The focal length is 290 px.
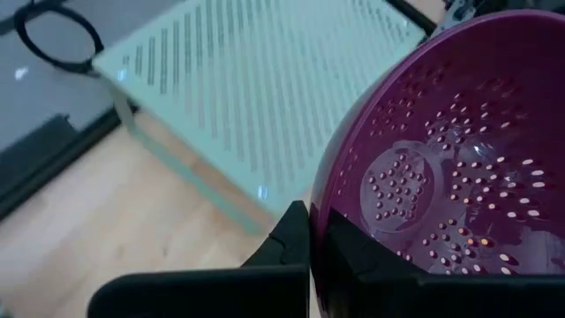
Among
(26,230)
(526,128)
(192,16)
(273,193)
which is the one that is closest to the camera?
(526,128)

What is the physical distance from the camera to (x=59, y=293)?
0.320 meters

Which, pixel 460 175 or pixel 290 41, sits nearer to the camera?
pixel 460 175

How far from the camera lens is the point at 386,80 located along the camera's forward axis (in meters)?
0.090

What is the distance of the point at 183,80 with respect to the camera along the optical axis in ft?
0.896

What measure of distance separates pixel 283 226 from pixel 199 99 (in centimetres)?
21.9

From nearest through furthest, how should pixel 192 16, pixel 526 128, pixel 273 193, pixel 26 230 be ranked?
pixel 526 128, pixel 273 193, pixel 192 16, pixel 26 230

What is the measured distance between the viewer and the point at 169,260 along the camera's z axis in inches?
14.00

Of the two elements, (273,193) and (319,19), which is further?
(319,19)

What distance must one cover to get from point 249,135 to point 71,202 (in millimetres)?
258

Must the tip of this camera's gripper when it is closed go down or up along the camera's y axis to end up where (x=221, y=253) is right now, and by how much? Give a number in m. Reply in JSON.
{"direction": "down", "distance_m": 0.101}

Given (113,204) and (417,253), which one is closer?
(417,253)

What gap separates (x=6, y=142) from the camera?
35.8 centimetres

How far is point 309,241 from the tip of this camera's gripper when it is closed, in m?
0.034

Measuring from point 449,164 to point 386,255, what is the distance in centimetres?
10.2

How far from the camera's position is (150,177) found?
38.3 cm

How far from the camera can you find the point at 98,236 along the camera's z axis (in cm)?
34.7

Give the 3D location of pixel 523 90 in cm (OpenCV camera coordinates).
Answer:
(10.5, -3.1, 12.5)

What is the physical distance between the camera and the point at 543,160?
134 millimetres

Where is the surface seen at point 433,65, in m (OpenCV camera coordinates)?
(0.059, -0.038, 0.113)

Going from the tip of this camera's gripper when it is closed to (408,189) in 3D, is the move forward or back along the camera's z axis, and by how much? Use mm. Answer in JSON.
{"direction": "forward", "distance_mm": 34}

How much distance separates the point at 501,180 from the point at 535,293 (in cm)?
13.1

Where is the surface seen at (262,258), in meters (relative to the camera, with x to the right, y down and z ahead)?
(-0.005, 0.022, 0.064)

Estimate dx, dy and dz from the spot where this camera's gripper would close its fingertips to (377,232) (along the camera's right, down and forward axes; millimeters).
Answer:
(34, 15, 27)

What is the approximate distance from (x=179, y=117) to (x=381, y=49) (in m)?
0.252

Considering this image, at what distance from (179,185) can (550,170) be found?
1.217 feet

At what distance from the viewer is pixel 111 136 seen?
38.9 centimetres
